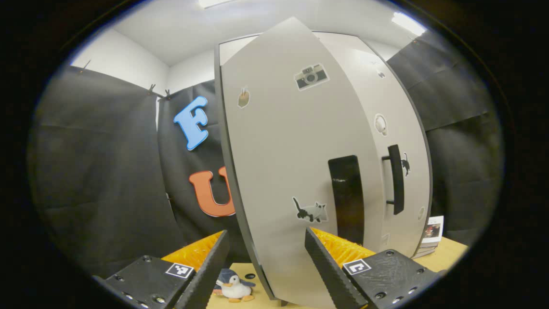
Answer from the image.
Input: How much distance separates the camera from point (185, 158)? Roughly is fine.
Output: Roughly 76 cm.
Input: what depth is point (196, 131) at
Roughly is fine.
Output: I'd estimate 78 cm.
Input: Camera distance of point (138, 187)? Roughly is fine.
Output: I'd estimate 50 cm.
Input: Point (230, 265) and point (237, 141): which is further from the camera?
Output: My answer is point (230, 265).
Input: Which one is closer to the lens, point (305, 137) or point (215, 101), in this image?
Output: Point (305, 137) is in front.
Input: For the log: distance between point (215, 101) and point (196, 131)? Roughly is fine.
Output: Just about 22 cm.
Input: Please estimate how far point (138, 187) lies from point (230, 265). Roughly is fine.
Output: approx 75 cm
